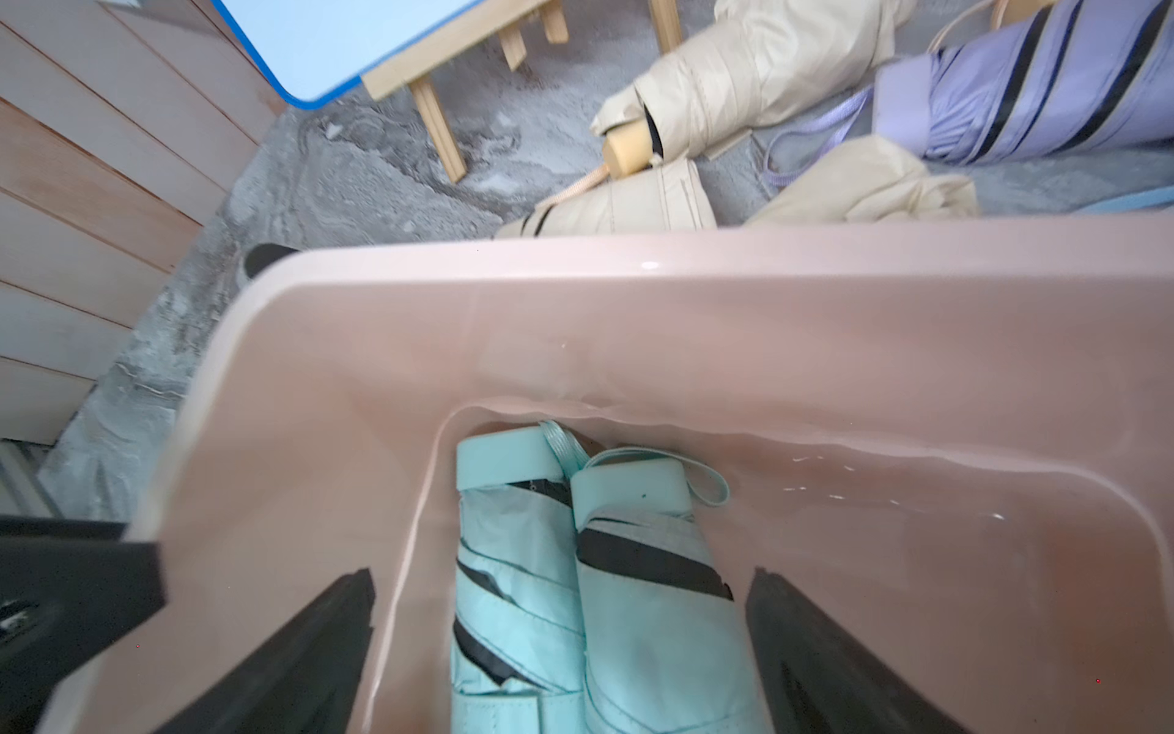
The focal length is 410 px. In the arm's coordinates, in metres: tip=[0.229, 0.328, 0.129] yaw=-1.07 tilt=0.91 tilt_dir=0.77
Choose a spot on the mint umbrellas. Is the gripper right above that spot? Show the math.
Mint umbrellas: pixel (647, 603)
Going straight down, the gripper lands at: (625, 578)
Error right in the picture ≈ 0.007 m
Error up in the picture ≈ -0.007 m
Picture right, in the arm's axes = (cos(yaw), sin(yaw)) = (cos(-1.07), sin(-1.07)) = (0.480, -0.877)
Picture up, in the arm's axes = (-sin(yaw), cos(yaw)) = (0.877, 0.480)
Move = error right · picture right + error up · picture up = 0.007 · (0.480, -0.877) + (-0.007) · (0.877, 0.480) = (-0.003, -0.009) m
New position = tip + move = (0.229, 0.328) + (-0.003, -0.009) = (0.226, 0.319) m
Length of the move = √((-0.003)² + (-0.009)²) = 0.009 m
Lined up (within 0.02 m)? 0.009 < 0.02, so yes
